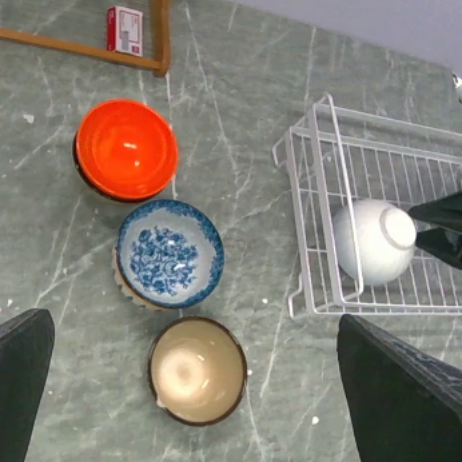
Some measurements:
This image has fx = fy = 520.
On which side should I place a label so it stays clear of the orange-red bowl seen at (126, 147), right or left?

Right

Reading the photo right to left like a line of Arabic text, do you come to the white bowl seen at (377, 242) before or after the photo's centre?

Before

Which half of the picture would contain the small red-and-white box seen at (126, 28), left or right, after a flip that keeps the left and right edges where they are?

Left

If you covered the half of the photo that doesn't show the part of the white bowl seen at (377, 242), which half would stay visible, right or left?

Right

